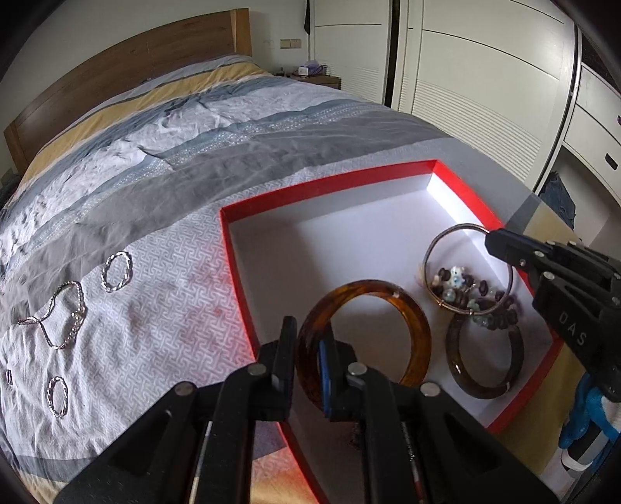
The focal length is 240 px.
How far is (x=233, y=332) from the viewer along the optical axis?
5.57 inches

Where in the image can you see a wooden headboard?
(116, 73)

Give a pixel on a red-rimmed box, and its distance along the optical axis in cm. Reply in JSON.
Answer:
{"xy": [229, 248], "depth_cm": 14.1}

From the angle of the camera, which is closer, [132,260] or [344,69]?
[132,260]

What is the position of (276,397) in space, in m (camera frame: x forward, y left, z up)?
(0.068, 0.010, -0.044)

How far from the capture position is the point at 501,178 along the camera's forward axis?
27.0 cm

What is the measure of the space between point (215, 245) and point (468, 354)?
20.8 centimetres

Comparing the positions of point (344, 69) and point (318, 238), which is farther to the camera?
point (344, 69)

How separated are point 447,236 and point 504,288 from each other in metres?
0.072

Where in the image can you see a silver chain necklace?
(65, 321)

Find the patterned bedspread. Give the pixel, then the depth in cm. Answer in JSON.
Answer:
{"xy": [174, 302], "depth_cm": 15.3}

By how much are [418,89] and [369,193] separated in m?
1.175

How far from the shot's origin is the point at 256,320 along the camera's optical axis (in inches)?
5.80

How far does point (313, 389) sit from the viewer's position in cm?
9.4

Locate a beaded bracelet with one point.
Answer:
[465,294]

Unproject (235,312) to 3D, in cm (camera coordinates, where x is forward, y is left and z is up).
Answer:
(15.0, 4.7, -3.4)

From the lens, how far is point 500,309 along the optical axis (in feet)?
0.445

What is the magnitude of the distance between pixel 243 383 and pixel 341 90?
729mm

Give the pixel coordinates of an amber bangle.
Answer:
(411, 321)

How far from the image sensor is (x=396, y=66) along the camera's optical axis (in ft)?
2.952

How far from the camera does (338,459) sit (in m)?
0.095

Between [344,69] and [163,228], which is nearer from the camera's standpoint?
[163,228]

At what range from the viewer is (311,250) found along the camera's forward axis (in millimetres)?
178
